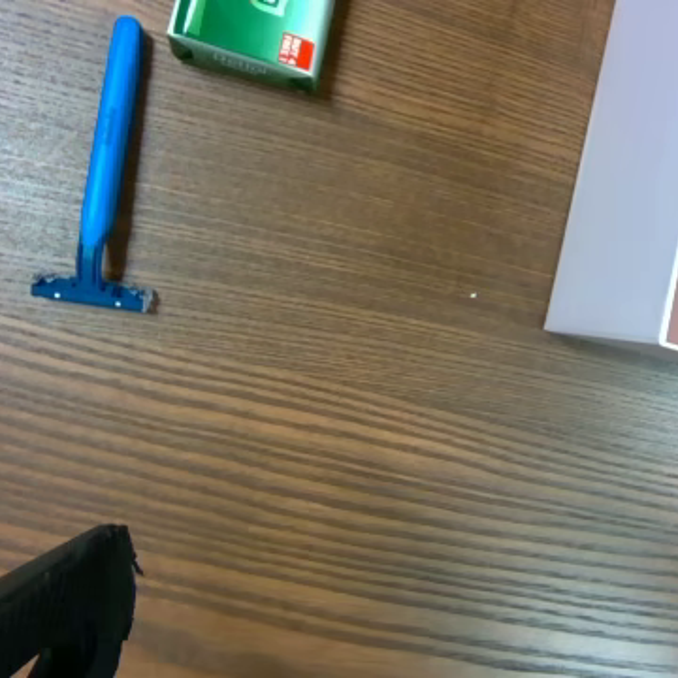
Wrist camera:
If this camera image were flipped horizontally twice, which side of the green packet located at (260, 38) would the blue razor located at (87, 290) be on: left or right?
left

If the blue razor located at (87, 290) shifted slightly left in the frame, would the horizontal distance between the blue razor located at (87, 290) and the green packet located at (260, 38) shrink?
no

